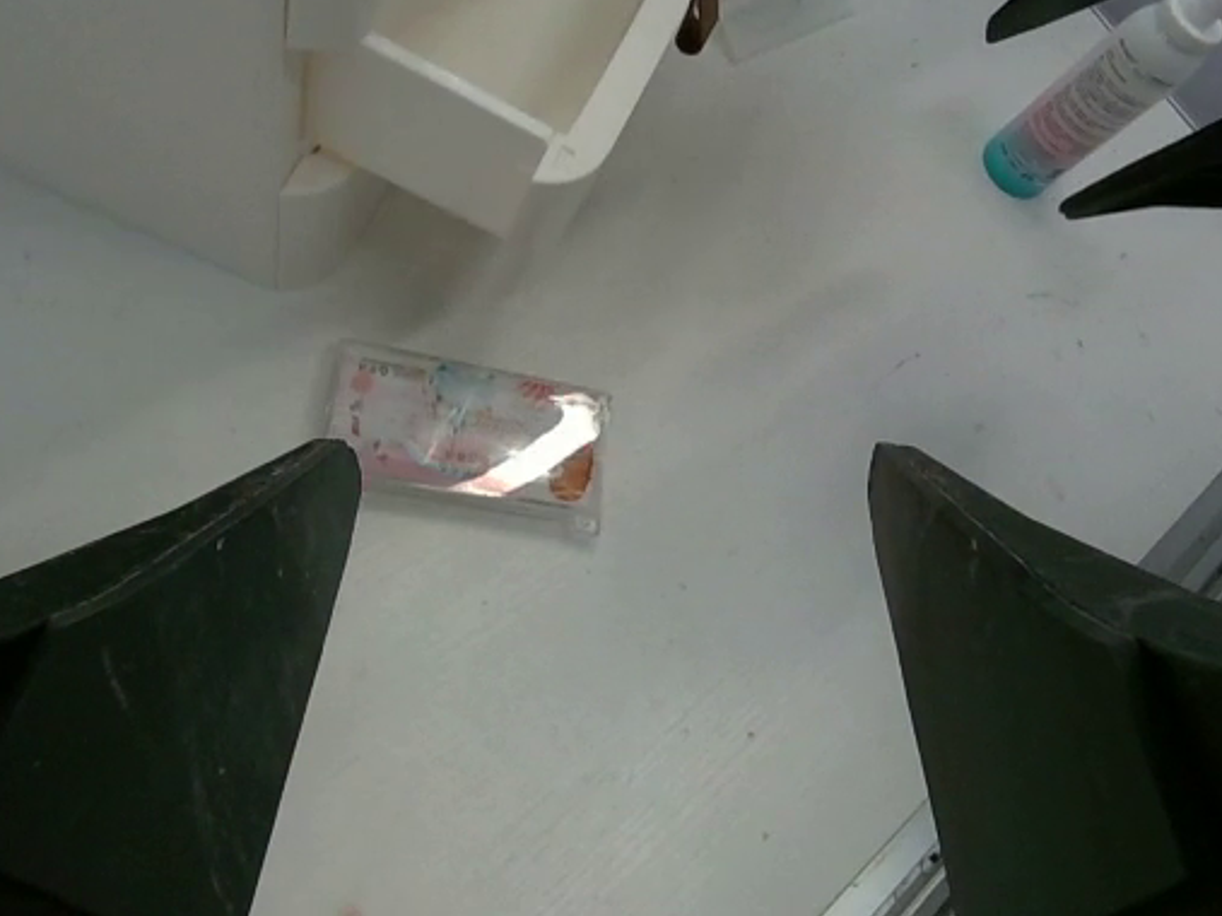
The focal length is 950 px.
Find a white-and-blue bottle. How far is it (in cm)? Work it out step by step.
Pixel: (1095, 95)
Edge pixels: (1083, 58), (1135, 118)
Size in pixels = √((1135 − 1083)² + (118 − 58)²) = 79 px
Physical size ≈ 4.2 cm
Distance = focal length × physical size / size in pixels = 950 × 4.2 / 79 = 50.5 cm
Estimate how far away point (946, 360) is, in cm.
50.0
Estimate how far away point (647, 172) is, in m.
0.481
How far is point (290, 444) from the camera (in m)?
0.369
